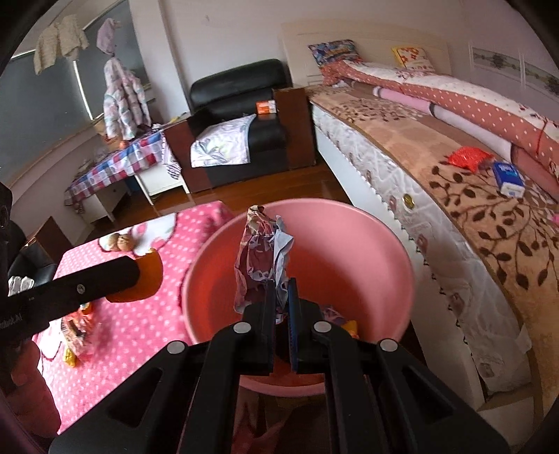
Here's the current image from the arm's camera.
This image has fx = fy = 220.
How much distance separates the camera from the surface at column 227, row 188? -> 1.41 metres
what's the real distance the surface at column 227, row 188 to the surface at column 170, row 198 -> 0.52 metres
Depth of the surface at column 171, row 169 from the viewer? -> 1.27 metres
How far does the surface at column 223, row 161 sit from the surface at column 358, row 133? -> 0.87 metres
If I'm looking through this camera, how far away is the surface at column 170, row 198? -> 1.52 metres
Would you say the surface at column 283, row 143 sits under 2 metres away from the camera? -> Yes
